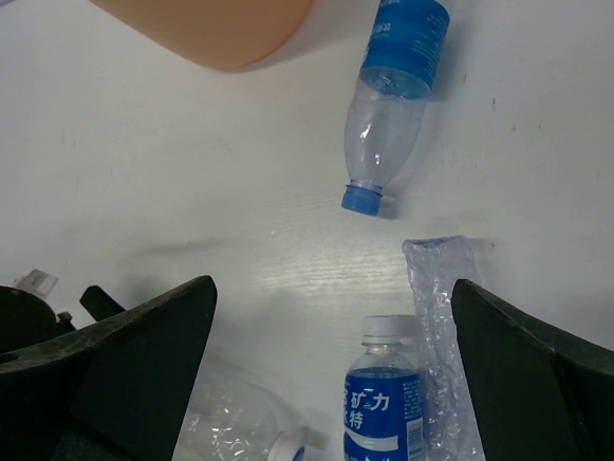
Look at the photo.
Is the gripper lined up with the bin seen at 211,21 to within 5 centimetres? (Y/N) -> N.
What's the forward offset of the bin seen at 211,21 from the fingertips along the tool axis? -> 29.6 centimetres.
